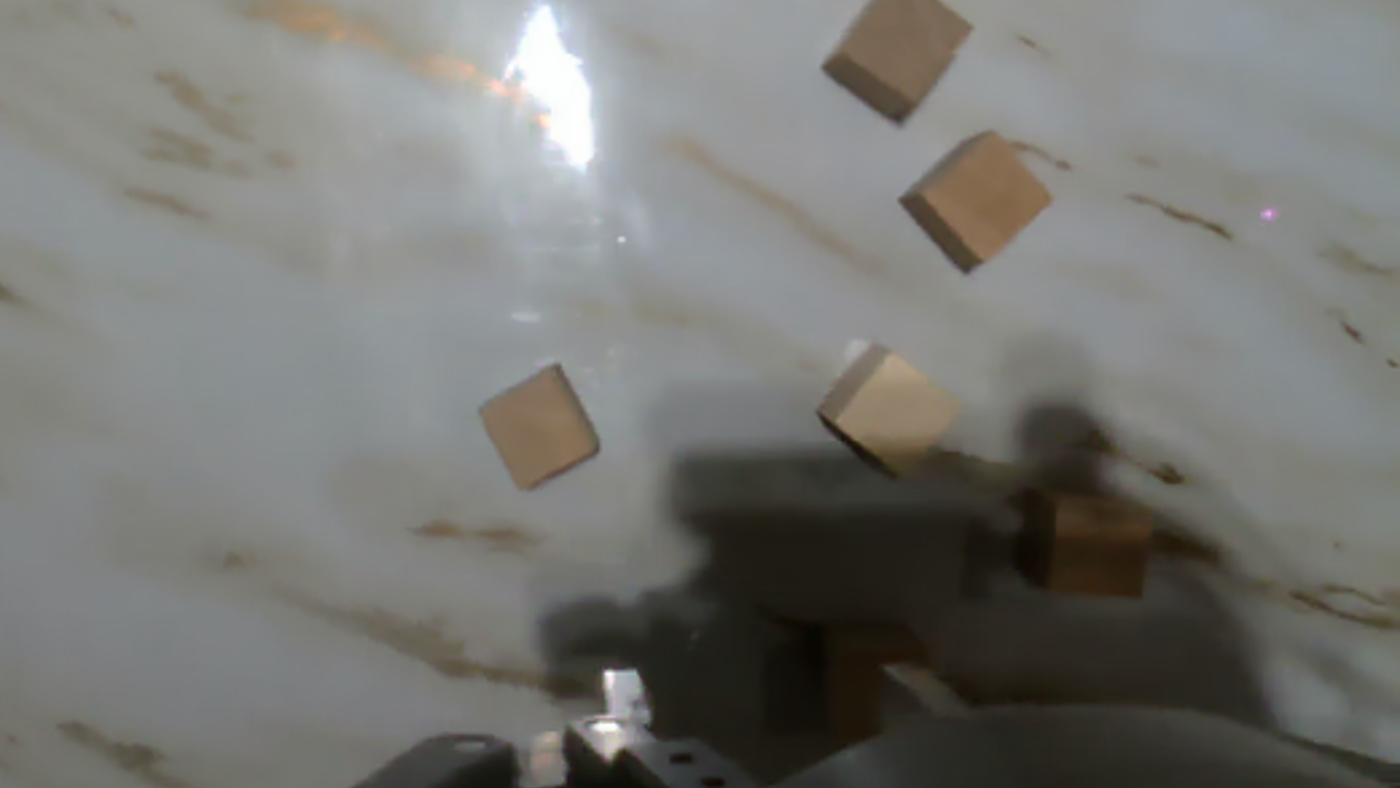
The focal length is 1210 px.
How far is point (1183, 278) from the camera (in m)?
0.412
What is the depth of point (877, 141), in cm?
40.9
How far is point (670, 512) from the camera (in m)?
0.427
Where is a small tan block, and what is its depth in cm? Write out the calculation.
Position in the image: (536, 420)
Endpoints: (516, 384), (563, 472)
Apparent span = √((563 - 516)² + (472 - 384)²) = 100 px
Actual span ≈ 3.3 cm
Distance = focal length × actual span / apparent span = 1210 × 3.3 / 100 = 39.9 cm
